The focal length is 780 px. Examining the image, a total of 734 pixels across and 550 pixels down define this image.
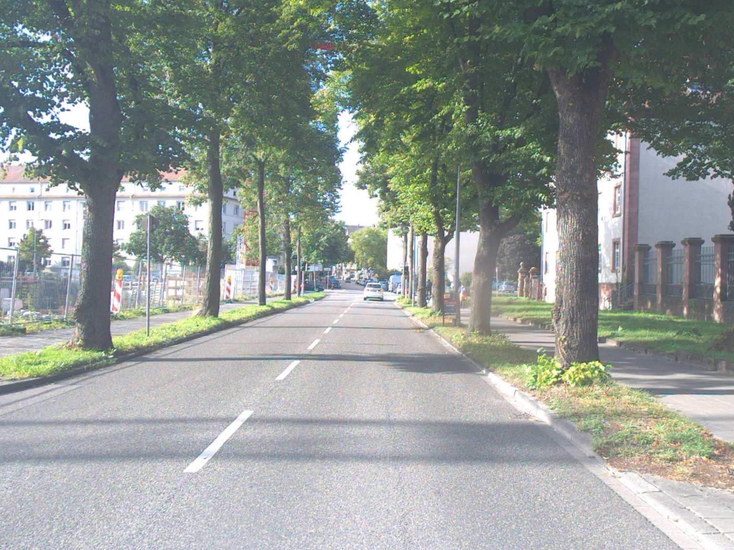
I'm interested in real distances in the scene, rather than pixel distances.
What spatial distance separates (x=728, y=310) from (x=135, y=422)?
2657cm

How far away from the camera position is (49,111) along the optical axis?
14347 mm

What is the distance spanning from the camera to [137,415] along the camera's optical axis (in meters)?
9.09

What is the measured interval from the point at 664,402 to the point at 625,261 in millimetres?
37999

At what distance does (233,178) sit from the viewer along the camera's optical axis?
37473mm

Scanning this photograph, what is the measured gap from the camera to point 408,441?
769 cm

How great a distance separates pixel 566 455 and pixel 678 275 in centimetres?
4191

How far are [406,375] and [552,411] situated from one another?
466 centimetres

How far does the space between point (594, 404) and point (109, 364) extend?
9214 mm

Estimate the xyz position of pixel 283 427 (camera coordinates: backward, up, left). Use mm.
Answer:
(-8346, -1554, 891)

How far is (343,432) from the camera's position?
8.14m

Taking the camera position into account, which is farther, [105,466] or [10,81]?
[10,81]

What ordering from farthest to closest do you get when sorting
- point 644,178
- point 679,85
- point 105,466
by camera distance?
1. point 644,178
2. point 679,85
3. point 105,466

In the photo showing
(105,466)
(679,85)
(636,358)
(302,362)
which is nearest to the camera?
(105,466)

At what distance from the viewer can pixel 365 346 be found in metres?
19.9

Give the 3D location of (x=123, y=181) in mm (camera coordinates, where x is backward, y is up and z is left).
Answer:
(-15178, 1717, 4681)

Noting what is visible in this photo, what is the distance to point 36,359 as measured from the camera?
14.0 metres

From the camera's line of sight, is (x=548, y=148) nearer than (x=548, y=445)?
No

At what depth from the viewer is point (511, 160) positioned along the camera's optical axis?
20098mm

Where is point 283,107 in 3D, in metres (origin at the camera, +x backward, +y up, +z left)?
(-26.95, 5.51, 2.86)

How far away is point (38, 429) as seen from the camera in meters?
8.37

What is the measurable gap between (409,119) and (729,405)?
21306mm

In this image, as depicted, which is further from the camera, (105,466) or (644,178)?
(644,178)
